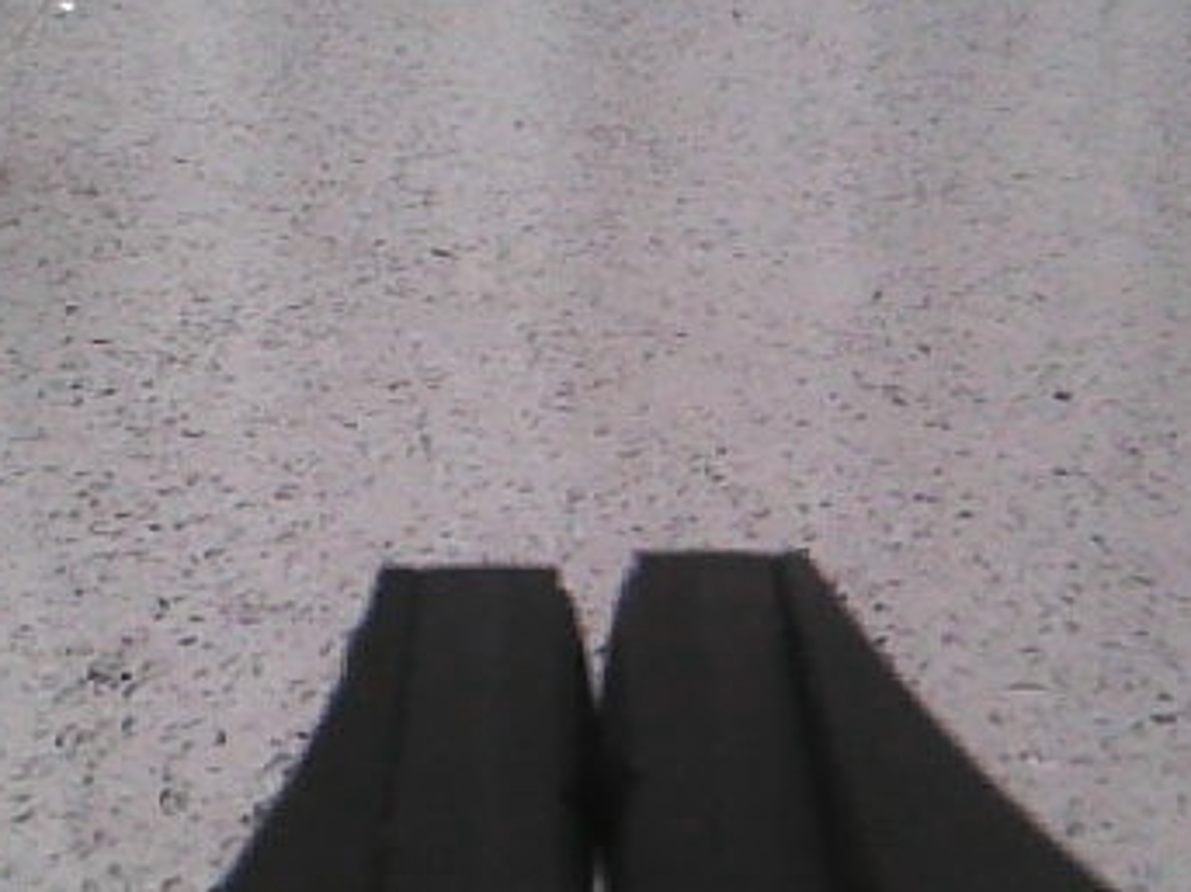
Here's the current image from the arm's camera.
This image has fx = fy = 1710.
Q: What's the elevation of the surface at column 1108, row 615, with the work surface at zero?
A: 0.0 inches
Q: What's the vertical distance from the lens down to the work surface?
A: 6.5 inches
